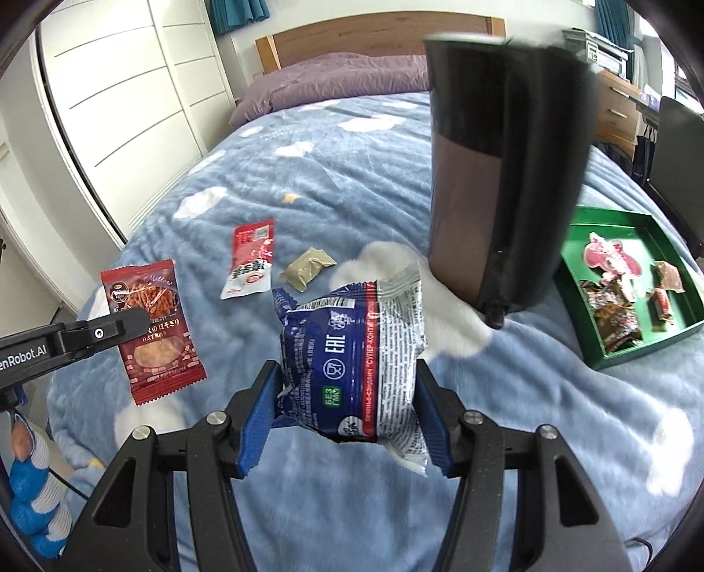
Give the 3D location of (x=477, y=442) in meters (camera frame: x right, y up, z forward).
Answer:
(0.039, -0.043, 0.063)

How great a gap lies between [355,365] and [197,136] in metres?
1.595

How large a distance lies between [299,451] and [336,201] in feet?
1.053

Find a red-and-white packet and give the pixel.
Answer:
[251, 260]

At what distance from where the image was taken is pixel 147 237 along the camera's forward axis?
490 millimetres

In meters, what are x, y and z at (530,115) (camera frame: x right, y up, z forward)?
(0.078, 0.074, 0.073)

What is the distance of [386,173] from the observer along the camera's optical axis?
41.4cm

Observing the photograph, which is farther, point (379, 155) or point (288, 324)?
point (379, 155)

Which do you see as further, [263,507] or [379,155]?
[379,155]

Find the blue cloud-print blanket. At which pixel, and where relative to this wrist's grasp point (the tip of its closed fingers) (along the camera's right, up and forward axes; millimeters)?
(308, 176), offset (-64, 247, 321)

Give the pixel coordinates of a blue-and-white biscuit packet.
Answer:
(352, 352)

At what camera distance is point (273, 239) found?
353 mm

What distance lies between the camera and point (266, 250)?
0.342 m

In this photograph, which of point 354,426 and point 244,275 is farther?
point 244,275

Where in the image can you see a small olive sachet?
(308,269)

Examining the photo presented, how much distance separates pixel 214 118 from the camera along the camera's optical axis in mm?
1271

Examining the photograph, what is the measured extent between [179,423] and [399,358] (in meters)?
0.258

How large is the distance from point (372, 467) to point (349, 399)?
0.122m

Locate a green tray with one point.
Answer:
[638,348]

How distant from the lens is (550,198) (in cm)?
8.7

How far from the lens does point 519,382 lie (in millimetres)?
181

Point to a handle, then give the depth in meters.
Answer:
(541,183), 0.086 meters

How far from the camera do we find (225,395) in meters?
0.231
